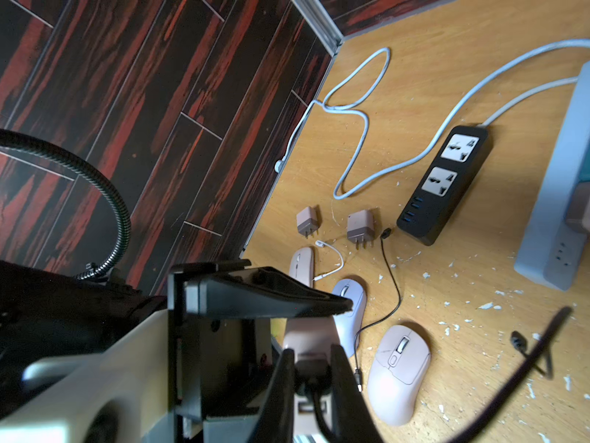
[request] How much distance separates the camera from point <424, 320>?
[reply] roughly 31.5 cm
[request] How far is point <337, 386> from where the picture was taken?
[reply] roughly 7.3 cm
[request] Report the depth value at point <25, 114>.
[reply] roughly 46.8 cm
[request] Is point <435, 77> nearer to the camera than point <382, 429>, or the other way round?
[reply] point <382, 429>
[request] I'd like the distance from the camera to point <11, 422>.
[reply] roughly 6.6 cm
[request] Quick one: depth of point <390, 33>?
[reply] roughly 56.0 cm
